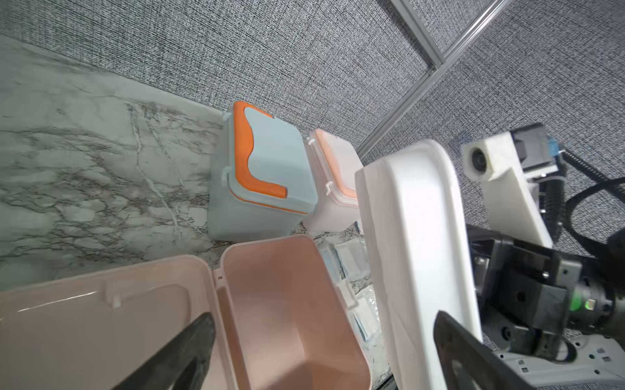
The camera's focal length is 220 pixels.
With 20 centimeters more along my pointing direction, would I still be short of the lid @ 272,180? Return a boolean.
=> True
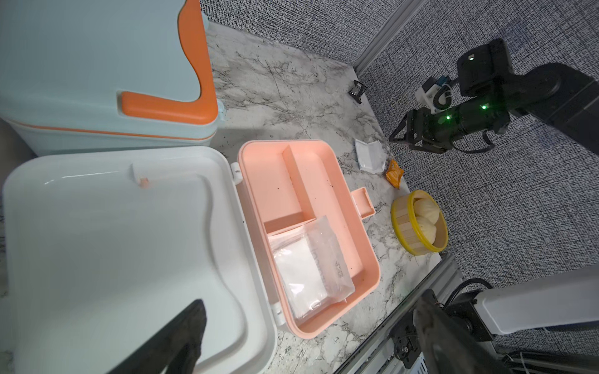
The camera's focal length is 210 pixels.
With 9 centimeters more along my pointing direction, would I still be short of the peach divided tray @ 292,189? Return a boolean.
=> True
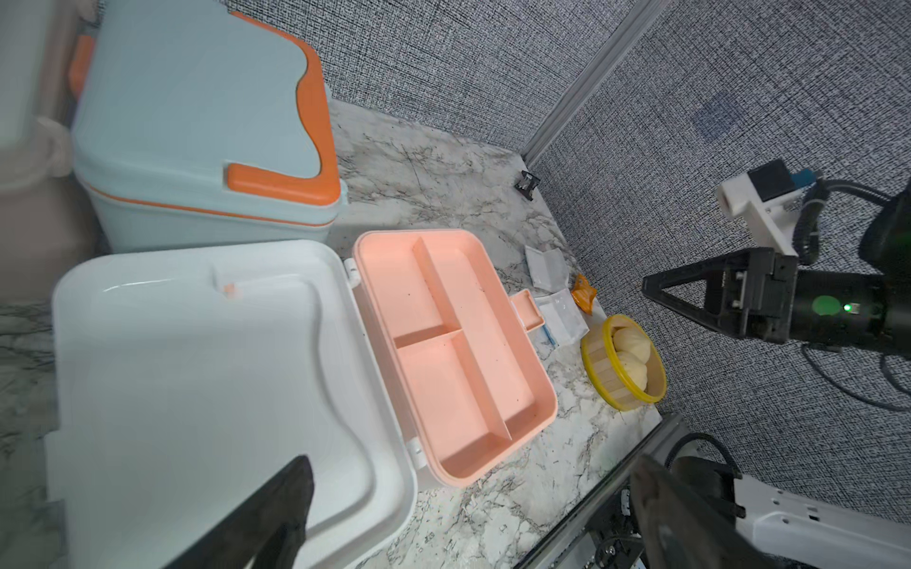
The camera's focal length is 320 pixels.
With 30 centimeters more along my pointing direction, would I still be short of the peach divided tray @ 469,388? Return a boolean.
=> False
